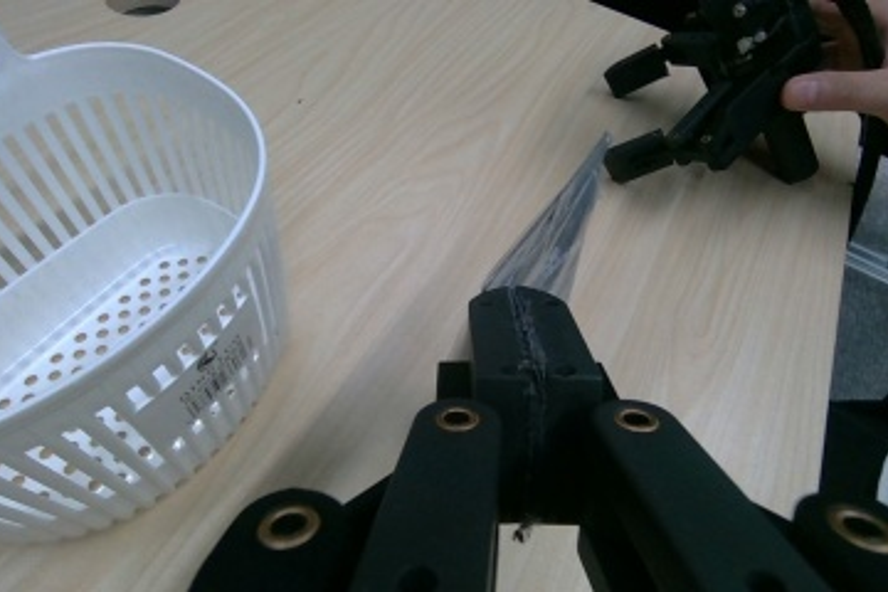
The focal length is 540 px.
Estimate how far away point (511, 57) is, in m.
0.415
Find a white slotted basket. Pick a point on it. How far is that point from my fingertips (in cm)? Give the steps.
Where the fingertips would meet: at (512, 331), depth ≈ 11.4 cm
White slotted basket: at (191, 344), depth ≈ 15.3 cm
Forward = object depth - fingertip depth = 15.3 - 11.4 = 3.9 cm
Right of the fingertips ≈ -8.8 cm
Down from the fingertips ≈ 0.6 cm
Straight-line distance = √(forward² + right² + down²) = √(3.9² + (-8.8)² + 0.6²) = 9.6 cm
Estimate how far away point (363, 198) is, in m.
0.307
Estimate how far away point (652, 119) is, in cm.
39.3
